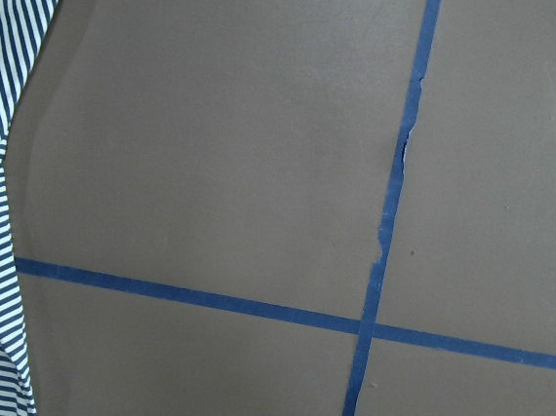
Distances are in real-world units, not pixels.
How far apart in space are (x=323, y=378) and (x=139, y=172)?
7.29 inches

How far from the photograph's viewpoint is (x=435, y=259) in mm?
312

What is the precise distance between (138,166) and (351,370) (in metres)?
0.199

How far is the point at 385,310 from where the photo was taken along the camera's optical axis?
30.9 centimetres

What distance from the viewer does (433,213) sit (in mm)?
312

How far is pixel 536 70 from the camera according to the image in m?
0.318

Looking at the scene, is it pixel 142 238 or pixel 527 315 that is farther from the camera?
pixel 527 315

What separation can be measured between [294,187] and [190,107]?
87mm

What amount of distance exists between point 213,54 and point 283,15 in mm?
55

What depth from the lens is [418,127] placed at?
311 millimetres

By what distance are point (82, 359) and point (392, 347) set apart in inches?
8.13

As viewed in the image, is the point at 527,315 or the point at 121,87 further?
the point at 527,315

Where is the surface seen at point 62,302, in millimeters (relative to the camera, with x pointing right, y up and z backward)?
(-140, -62, -293)

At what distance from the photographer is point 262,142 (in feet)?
0.994

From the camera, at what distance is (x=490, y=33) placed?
1.033 feet

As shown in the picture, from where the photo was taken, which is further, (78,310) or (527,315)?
(527,315)

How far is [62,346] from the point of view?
29.3 centimetres

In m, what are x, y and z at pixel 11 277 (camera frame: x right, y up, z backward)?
(-0.165, -0.043, -0.278)

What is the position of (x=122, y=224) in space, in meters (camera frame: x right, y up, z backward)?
(-0.102, -0.011, -0.296)

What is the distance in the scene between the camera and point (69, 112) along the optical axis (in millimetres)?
294

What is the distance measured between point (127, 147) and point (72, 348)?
136 millimetres
